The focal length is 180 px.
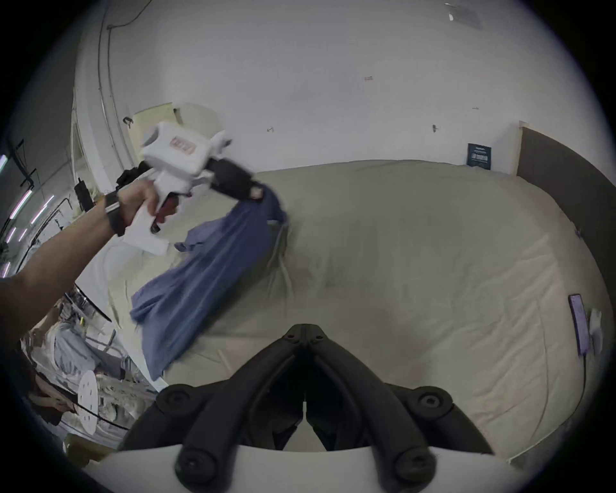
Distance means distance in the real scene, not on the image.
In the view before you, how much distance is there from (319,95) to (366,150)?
41.8cm

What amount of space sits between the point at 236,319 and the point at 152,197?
25.8 cm

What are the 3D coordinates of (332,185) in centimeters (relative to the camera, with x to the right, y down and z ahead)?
(9.3, -23.1, 66.3)

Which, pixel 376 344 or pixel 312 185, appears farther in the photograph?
pixel 312 185

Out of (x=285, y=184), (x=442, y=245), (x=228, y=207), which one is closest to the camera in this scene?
(x=442, y=245)

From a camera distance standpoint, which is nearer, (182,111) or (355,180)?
(355,180)

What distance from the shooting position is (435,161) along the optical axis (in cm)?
79.7

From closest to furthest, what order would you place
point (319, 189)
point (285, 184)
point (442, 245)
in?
1. point (442, 245)
2. point (319, 189)
3. point (285, 184)

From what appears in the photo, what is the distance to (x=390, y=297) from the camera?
27.7cm

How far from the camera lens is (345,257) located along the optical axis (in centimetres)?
36.8

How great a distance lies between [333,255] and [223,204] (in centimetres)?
63.3

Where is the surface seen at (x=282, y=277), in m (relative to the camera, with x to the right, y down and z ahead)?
(-0.052, 0.061, 0.363)

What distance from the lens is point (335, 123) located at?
868 millimetres

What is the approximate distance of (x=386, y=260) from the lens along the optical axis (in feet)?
1.11

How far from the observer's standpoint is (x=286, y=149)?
3.489 feet

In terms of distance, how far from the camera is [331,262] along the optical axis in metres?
0.37

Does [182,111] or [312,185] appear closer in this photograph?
[312,185]

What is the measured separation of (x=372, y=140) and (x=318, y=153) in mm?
338

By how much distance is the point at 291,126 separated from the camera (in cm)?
95.5

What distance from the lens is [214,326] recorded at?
0.30 metres

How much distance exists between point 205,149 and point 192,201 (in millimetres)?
1150

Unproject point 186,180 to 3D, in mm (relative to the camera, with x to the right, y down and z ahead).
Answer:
(-186, -102, 228)

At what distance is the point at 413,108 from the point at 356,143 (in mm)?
386
